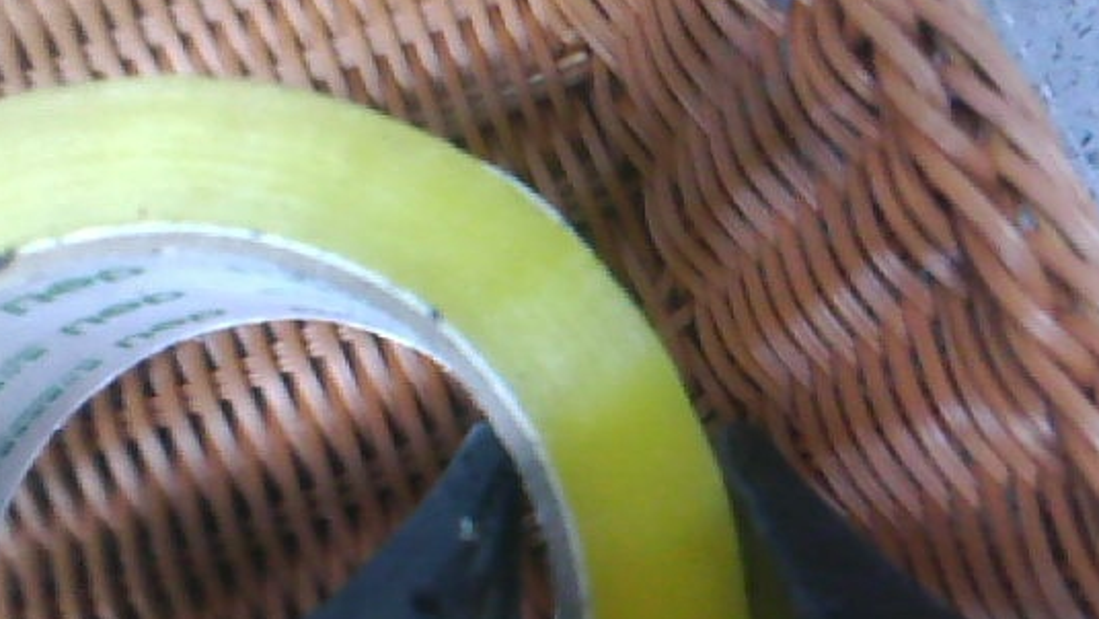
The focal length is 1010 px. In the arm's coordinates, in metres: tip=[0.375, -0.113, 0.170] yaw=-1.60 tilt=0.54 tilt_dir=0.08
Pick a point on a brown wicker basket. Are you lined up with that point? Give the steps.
Brown wicker basket: at (880, 264)
Spot straight below the gripper: (610, 550)
Offset right in the picture ≈ 0.034 m
Offset up in the picture ≈ 0.036 m
Picture right, in the arm's axes = (cos(yaw), sin(yaw)) = (cos(-1.60), sin(-1.60)) = (-0.029, -1.000)
Picture up, in the arm's axes = (-sin(yaw), cos(yaw)) = (1.000, -0.029)
Move = offset right * picture right + offset up * picture up = 0.034 * (-0.029, -1.000) + 0.036 * (1.000, -0.029) = (0.035, -0.035) m
Target = tip + move = (0.375, -0.113) + (0.035, -0.035) = (0.410, -0.148) m
Distance to move = sqrt(0.035^2 + (-0.035)^2) = 0.049 m
Lined up (within 0.02 m)? 0.049 >= 0.02, so no
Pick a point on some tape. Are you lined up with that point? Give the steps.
Tape: at (594, 367)
Spot straight below the gripper: (610, 550)
Offset right in the picture ≈ -0.001 m
Offset up in the picture ≈ 0.019 m
Picture right, in the arm's axes = (cos(yaw), sin(yaw)) = (cos(-1.60), sin(-1.60)) = (-0.029, -1.000)
Picture up, in the arm's axes = (-sin(yaw), cos(yaw)) = (1.000, -0.029)
Move = offset right * picture right + offset up * picture up = -0.001 * (-0.029, -1.000) + 0.019 * (1.000, -0.029) = (0.019, 0.000) m
Target = tip + move = (0.375, -0.113) + (0.019, 0.000) = (0.394, -0.113) m
Distance to move = sqrt(0.019^2 + 0.000^2) = 0.019 m
Lined up (within 0.02 m)? 0.019 < 0.02, so yes
